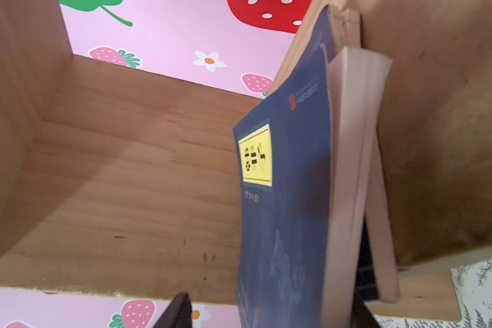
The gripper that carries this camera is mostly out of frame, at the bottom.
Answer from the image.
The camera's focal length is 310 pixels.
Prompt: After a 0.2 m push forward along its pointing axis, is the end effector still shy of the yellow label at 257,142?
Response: No.

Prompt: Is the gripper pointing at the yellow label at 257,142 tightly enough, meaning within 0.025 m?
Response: Yes.

